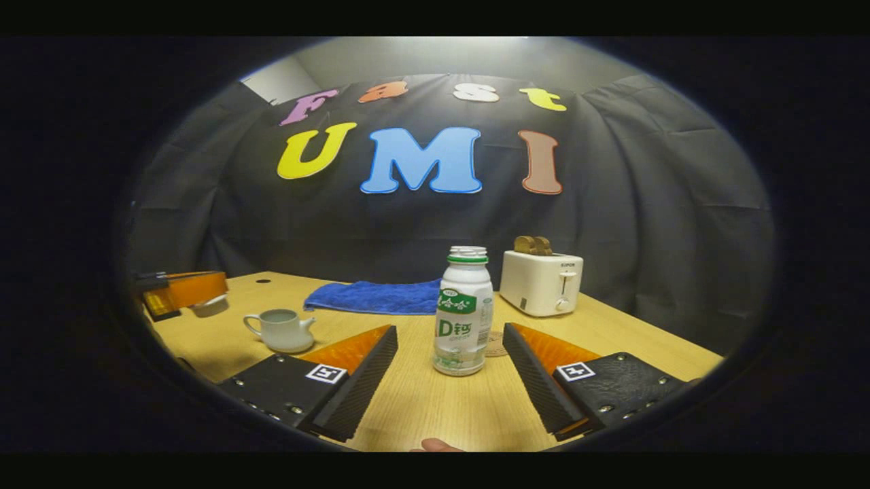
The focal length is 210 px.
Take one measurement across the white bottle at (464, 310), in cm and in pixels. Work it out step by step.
Real size ≈ 6.1 cm
Edge pixels: (436, 308), (493, 313)
Size in pixels = √((493 - 436)² + (313 - 308)²) = 57 px
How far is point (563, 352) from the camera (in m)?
0.09
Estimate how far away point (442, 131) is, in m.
0.54
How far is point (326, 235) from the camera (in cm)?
62.4
